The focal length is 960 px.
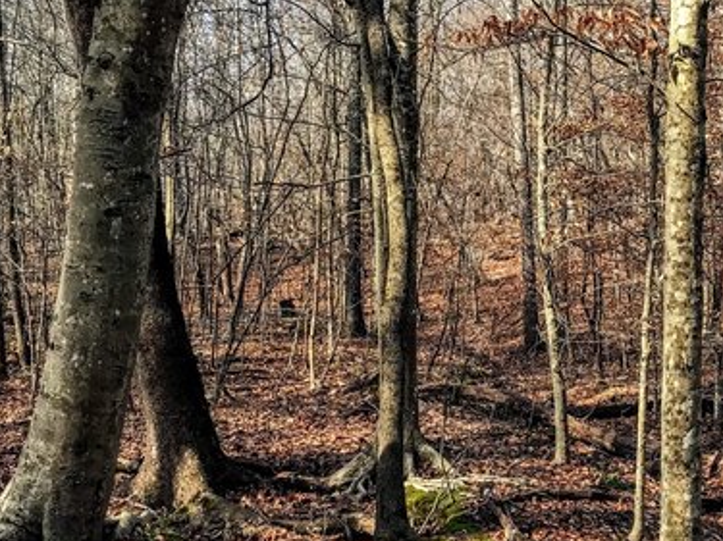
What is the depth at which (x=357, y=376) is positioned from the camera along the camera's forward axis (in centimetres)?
1872

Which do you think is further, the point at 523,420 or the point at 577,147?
the point at 577,147

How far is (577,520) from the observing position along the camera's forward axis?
31.0ft

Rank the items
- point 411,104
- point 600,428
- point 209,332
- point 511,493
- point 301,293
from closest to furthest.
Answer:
point 411,104, point 511,493, point 600,428, point 209,332, point 301,293

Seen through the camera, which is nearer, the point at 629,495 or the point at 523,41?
the point at 523,41

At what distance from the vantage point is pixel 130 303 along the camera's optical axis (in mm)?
6822

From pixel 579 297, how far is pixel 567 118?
8.87 m

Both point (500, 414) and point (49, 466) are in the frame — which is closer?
point (49, 466)

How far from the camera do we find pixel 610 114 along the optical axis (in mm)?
16978

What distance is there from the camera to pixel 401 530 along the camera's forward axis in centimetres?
802

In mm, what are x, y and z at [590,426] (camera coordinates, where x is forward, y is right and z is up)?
(14158, 3473, -2362)

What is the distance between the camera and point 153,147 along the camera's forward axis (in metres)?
6.91

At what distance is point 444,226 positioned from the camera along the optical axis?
25066mm

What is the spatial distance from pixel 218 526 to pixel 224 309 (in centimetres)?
2231

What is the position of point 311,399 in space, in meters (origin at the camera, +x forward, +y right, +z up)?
(16.91, -0.83, -2.25)

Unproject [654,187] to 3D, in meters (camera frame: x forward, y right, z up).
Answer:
(9.24, 2.88, 0.82)

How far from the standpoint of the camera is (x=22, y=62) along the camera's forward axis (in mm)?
31045

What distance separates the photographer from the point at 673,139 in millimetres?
4607

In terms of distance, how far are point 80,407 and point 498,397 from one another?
10.6 metres

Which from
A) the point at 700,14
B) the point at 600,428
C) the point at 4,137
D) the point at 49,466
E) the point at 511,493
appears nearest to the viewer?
the point at 700,14

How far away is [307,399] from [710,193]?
25.1 feet

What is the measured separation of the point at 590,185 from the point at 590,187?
43mm

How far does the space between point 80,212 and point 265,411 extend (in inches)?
370
